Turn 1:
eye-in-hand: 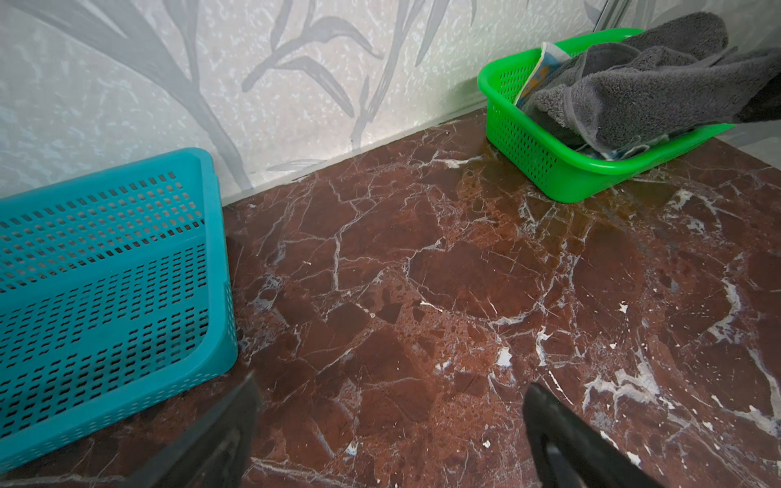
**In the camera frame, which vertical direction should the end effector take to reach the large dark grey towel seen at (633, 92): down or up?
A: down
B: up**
B: up

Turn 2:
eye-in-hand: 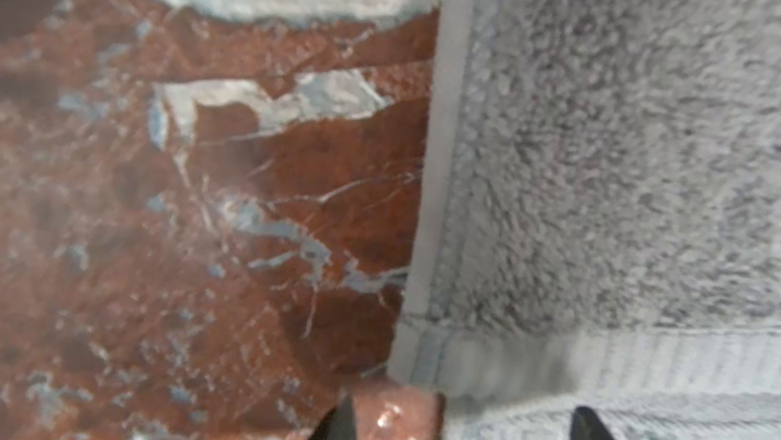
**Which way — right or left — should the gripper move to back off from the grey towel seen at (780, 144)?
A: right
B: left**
B: left

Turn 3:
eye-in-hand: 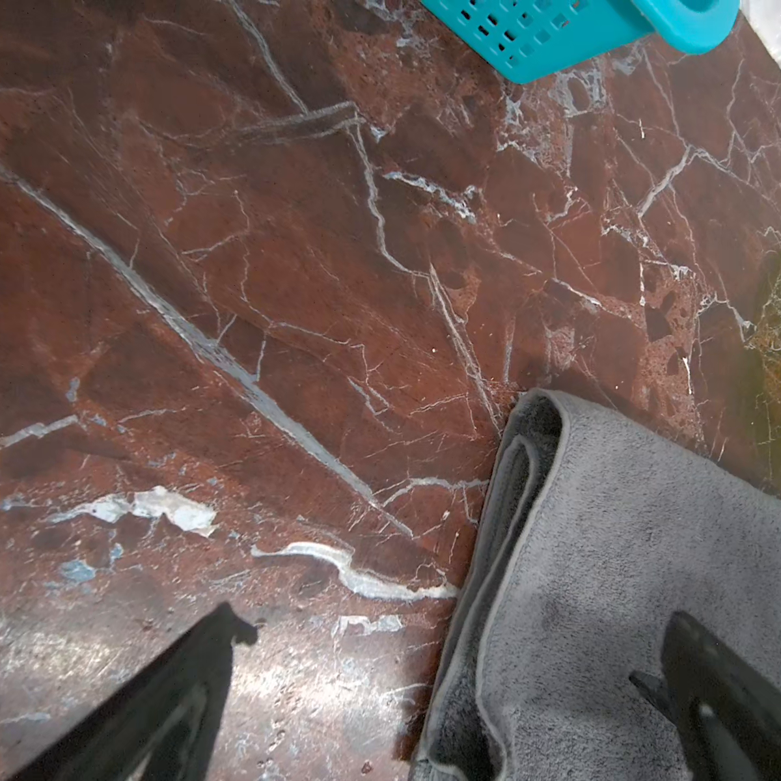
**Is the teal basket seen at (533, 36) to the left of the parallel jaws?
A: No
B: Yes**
A: No

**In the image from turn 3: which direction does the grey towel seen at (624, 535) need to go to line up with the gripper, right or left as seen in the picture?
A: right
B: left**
B: left

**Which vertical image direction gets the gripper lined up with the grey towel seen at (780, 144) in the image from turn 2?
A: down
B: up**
B: up

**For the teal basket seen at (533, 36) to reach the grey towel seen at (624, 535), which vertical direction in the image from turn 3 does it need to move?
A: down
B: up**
A: down

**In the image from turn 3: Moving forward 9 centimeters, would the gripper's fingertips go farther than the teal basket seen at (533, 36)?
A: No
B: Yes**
A: No

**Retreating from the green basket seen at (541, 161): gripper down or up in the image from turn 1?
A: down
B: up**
A: down

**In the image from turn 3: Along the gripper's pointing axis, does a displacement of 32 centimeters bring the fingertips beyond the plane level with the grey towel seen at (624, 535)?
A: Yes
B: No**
A: Yes

